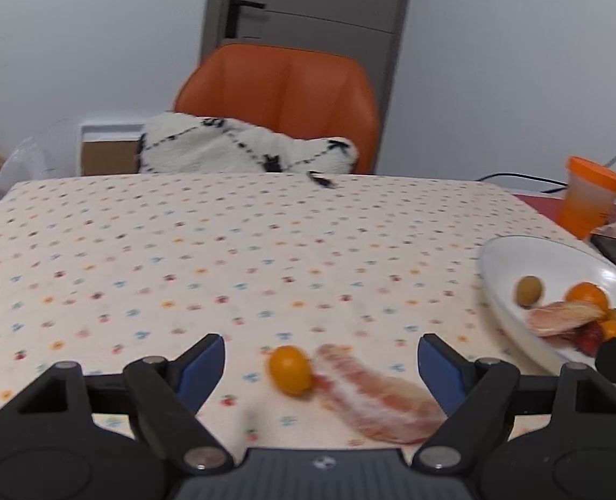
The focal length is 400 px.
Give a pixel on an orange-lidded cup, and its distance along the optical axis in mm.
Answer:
[588,196], 464 mm

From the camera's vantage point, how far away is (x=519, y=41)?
103.0cm

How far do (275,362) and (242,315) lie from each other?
6.3 cm

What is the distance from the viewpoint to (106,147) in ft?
4.58

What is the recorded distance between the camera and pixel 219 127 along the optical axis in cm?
80.5

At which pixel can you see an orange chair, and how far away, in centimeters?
[283, 97], 92.6 centimeters

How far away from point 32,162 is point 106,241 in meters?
1.26

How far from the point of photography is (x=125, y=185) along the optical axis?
42.0 cm

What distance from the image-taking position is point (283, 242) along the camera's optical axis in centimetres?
35.6

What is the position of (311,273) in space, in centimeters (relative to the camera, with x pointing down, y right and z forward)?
(1.9, 0.3, 31.8)

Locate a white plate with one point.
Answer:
[504,263]

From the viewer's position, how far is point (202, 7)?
53.27 inches

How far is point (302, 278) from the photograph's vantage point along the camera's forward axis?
1.017 feet

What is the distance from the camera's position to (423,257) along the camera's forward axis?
366mm

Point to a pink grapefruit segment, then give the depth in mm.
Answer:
(378, 398), 191 mm

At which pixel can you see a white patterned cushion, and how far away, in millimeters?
[240,148], 815 millimeters

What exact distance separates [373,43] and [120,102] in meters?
1.14

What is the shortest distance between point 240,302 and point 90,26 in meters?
1.56

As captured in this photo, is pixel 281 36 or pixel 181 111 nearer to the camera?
pixel 181 111

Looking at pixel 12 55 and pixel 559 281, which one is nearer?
pixel 559 281

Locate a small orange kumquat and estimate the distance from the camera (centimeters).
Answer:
(290, 369), 20.2 centimeters

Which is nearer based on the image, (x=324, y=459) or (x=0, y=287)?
(x=324, y=459)

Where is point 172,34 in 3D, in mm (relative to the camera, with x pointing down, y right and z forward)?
(-861, -552, 1373)
